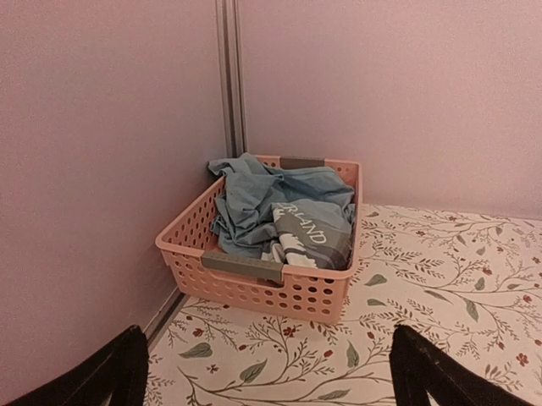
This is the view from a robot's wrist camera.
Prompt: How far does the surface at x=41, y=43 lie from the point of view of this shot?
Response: 15.8 centimeters

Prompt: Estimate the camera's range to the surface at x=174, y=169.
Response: 38.3 centimeters

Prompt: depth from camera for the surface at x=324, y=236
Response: 31.2 centimeters

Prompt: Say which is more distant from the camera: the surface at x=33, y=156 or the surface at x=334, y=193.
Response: the surface at x=334, y=193

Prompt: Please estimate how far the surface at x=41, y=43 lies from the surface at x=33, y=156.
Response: 9.2 centimeters

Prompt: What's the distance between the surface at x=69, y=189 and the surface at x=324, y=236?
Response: 26.3 centimeters

